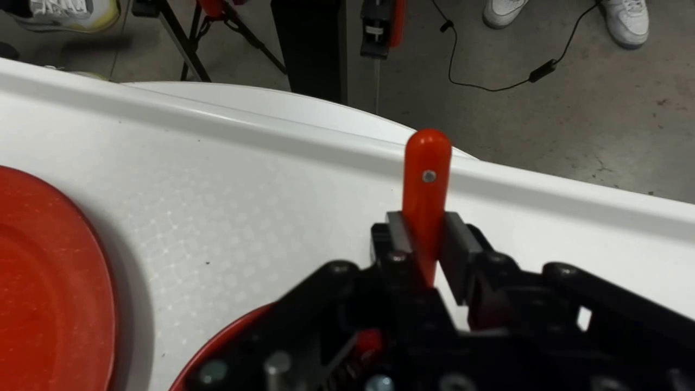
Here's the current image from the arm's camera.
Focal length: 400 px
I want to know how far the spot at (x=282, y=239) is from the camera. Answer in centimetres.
27.3
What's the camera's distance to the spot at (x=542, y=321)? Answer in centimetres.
9.3
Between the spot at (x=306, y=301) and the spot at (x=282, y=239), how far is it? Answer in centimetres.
17.2
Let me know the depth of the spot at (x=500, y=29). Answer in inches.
51.8
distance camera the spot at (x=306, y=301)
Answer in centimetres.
10.5
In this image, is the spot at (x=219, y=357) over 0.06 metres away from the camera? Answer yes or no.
yes
